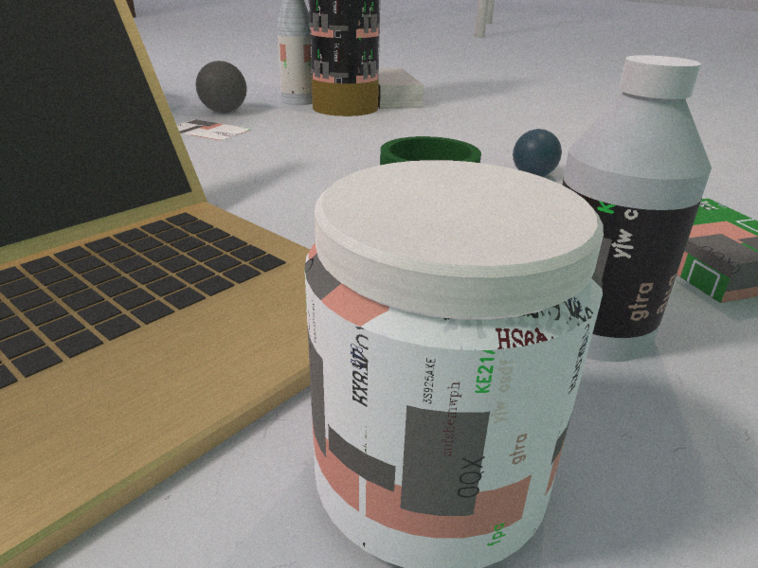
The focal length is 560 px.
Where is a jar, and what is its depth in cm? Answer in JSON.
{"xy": [446, 354], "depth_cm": 13.5}
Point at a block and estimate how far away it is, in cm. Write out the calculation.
Pixel: (399, 90)
Opposite edges: (378, 88), (423, 88)
Span in pixels = 423 − 378 = 45 px
Real span ≈ 6.0 cm
Distance from the camera = focal length × real span / span in pixels = 560 × 6.0 / 45 = 74.7 cm
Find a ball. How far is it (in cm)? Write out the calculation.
Pixel: (221, 86)
Opposite edges: (204, 103), (238, 69)
Span in pixels = √((238 − 204)² + (103 − 69)²) = 48 px
Real span ≈ 5.9 cm
Distance from the camera = focal length × real span / span in pixels = 560 × 5.9 / 48 = 68.8 cm
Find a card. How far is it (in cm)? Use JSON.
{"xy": [210, 130], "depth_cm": 64.2}
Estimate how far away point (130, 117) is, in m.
0.395
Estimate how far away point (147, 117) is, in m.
0.404
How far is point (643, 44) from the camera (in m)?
1.428
